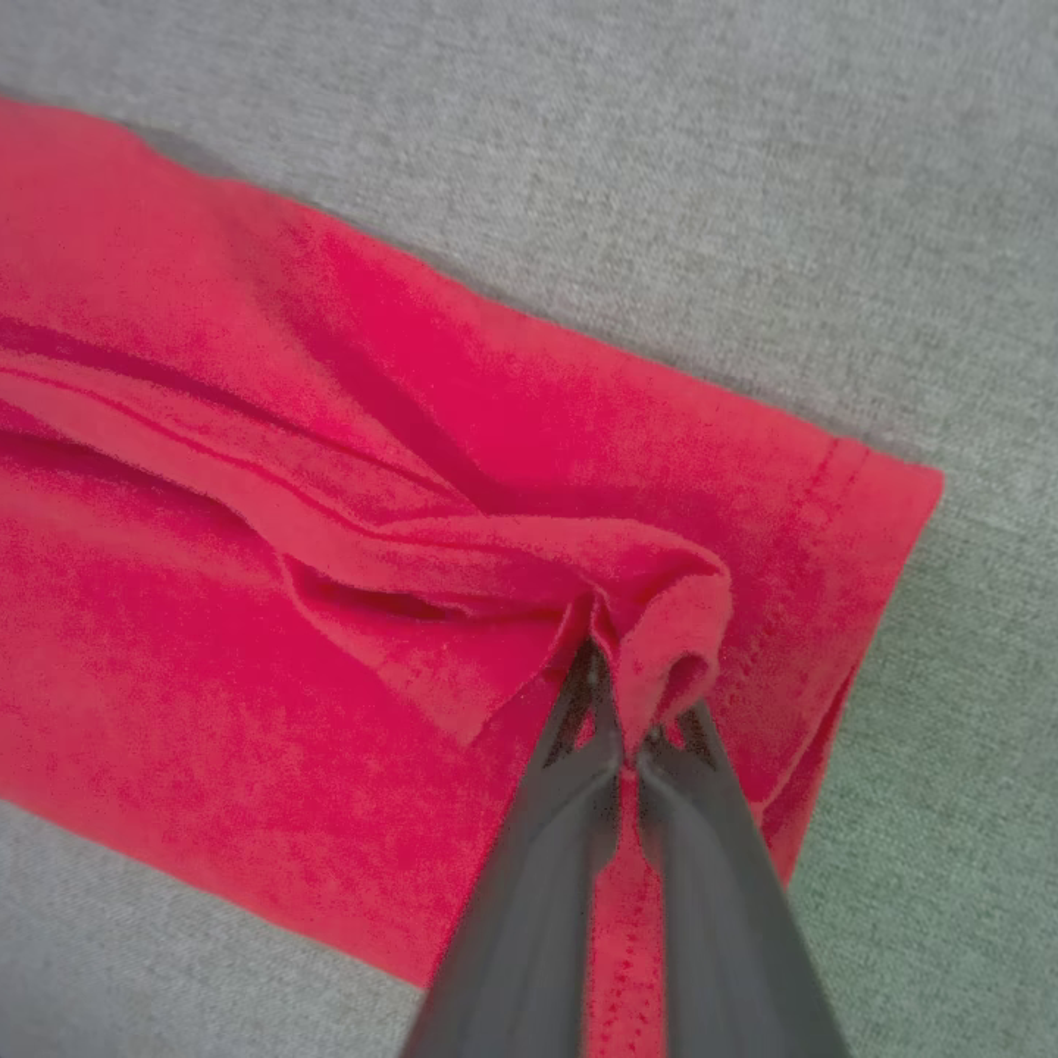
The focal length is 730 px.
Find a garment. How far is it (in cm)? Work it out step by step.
Pixel: (181, 512)
Edges: (73, 829), (330, 218)
Size in the image = sqrt((330 - 73)^2 + (829 - 218)^2) = 663 px
True size: about 13.3 cm
Distance from the camera = focal length * true size / size in the image = 730 * 13.3 / 663 = 14.6 cm
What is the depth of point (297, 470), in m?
0.126
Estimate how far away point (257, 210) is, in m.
0.137
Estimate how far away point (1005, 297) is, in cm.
12.6
